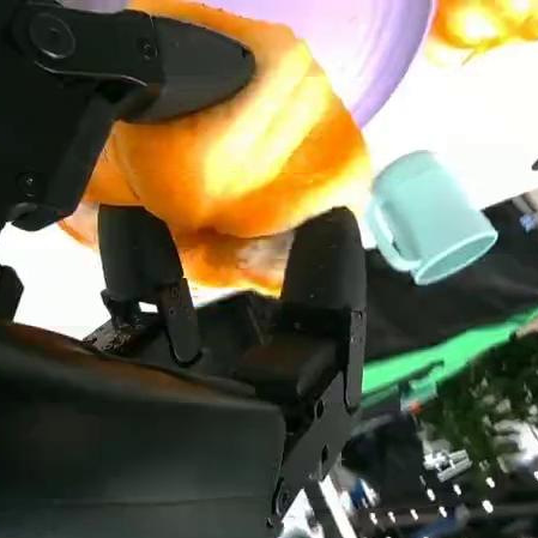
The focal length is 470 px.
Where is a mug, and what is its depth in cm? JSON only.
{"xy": [425, 216], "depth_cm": 39.9}
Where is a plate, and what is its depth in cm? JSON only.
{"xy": [372, 49], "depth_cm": 25.7}
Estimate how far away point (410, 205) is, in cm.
40.4
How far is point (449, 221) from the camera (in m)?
0.397
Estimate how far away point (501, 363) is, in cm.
347.6
